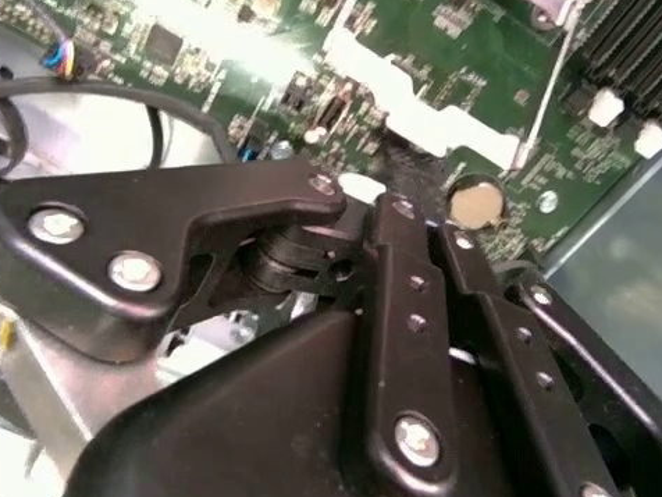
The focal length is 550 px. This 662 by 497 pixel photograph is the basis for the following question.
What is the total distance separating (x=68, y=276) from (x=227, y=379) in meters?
0.022

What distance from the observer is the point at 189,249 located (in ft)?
0.270

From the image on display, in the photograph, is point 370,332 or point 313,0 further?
point 313,0

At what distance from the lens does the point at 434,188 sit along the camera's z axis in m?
0.151

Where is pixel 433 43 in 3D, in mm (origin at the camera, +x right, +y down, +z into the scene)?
(33, -66, 174)

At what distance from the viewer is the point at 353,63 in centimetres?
13.4

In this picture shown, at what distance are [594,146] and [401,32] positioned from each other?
81mm

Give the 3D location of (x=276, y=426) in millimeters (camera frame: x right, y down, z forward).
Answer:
(-6, 21, 66)

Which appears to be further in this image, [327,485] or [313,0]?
[313,0]

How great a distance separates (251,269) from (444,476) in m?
0.060

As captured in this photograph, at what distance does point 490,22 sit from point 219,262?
0.123 m

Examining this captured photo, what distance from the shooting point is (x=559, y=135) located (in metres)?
0.189

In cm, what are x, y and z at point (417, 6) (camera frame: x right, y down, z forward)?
(2.7, -7.6, 16.8)

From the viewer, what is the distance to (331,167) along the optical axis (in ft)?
0.667

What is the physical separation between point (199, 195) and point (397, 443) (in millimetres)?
52

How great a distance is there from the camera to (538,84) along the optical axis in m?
0.179

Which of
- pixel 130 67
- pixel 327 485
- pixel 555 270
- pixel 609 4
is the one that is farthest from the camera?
pixel 555 270

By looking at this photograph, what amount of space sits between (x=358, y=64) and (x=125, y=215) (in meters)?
0.077

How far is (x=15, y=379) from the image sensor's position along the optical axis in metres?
0.073

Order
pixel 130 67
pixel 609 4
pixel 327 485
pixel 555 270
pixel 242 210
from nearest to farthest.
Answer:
pixel 327 485 → pixel 242 210 → pixel 609 4 → pixel 130 67 → pixel 555 270

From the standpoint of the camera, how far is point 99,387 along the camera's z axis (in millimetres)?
69

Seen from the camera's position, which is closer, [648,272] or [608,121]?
[608,121]

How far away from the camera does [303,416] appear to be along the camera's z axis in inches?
2.70
